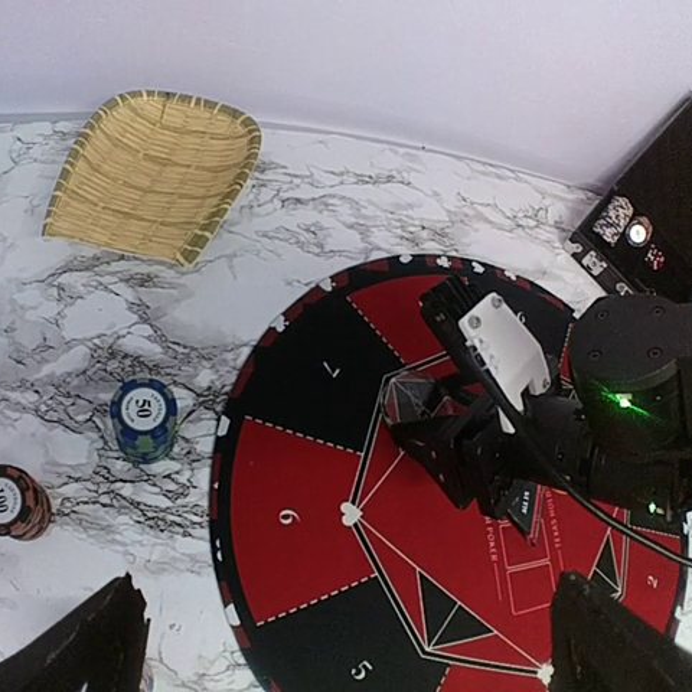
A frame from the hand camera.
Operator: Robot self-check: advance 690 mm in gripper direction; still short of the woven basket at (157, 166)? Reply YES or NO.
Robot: NO
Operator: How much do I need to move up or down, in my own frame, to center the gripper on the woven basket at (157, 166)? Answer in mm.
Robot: up: 77
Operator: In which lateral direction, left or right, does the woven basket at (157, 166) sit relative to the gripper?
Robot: left
